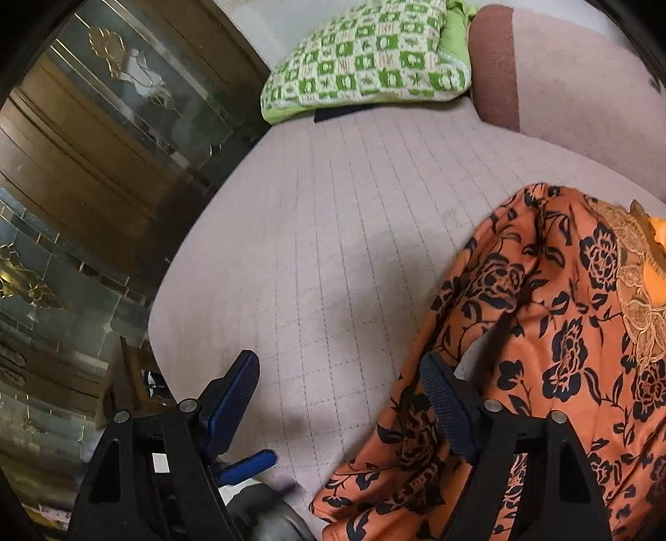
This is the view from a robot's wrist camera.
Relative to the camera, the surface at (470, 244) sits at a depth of 25 centimetres.
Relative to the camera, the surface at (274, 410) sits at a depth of 27 centimetres.
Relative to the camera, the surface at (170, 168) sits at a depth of 74 centimetres.
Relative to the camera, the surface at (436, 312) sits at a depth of 24 centimetres.
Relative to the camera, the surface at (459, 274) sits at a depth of 24 centimetres.
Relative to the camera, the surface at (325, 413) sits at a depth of 25 centimetres.
